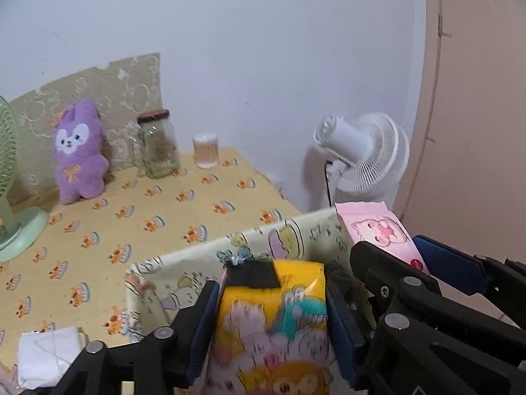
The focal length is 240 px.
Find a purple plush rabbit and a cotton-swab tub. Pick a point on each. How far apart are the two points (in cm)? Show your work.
Purple plush rabbit: at (78, 153), depth ~ 37.3 cm
Cotton-swab tub: at (206, 151), depth ~ 50.4 cm
Difference in the image plane ~ 25.4 cm
Depth difference = 50.4 - 37.3 = 13.1 cm
Distance = sqrt(difference in the image plane**2 + depth difference**2) = sqrt(25.4**2 + 13.1**2) = 28.6 cm
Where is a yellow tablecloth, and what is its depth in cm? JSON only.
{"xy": [171, 200], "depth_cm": 41.2}
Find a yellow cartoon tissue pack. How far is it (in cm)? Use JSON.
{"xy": [272, 339], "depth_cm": 8.6}
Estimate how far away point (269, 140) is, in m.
0.702
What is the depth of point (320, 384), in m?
0.076
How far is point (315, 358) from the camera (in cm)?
8.2
